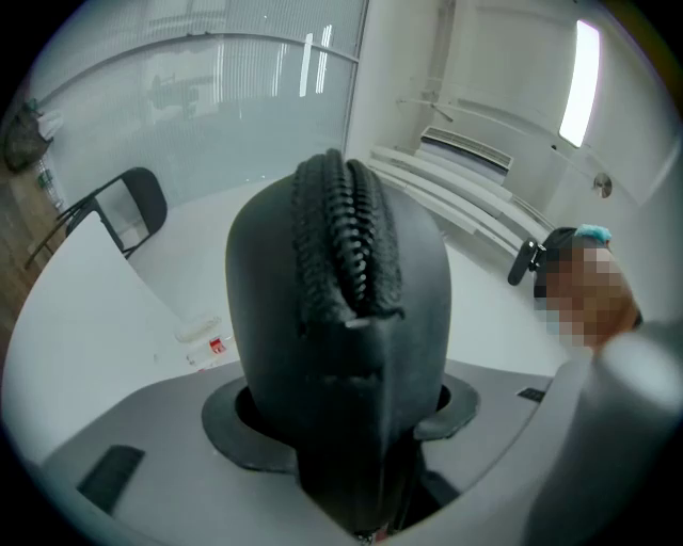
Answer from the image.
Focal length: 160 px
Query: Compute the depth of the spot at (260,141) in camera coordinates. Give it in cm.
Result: 93.4 centimeters
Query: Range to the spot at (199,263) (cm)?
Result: 79.8 centimeters
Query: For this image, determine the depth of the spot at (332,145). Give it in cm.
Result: 131.2 centimeters
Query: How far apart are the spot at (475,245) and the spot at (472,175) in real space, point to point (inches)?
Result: 30.2 inches
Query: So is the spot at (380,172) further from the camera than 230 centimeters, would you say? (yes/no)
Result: no
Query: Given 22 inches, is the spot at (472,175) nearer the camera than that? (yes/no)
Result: no
